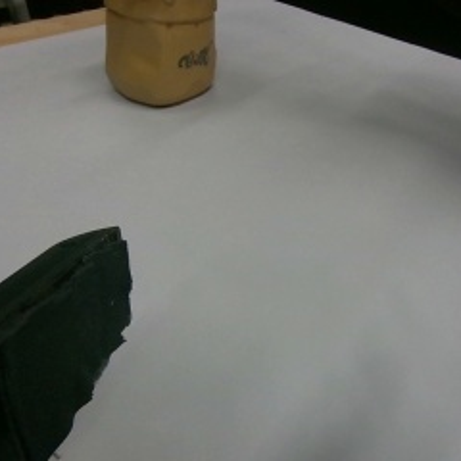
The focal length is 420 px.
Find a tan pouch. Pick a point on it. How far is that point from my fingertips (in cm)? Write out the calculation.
Where the fingertips would meet: pixel (329, 254), depth: about 11.2 cm
Tan pouch: pixel (160, 31), depth: about 27.4 cm
Forward = object depth - fingertip depth = 27.4 - 11.2 = 16.2 cm
Right of the fingertips: about -9.7 cm
Down from the fingertips: about -13.8 cm
Straight-line distance = sqrt(forward^2 + right^2 + down^2) = sqrt(16.2^2 + (-9.7)^2 + (-13.8)^2) = 23.4 cm
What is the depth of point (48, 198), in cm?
22.1
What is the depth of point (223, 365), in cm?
16.4
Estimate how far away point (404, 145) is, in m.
0.317
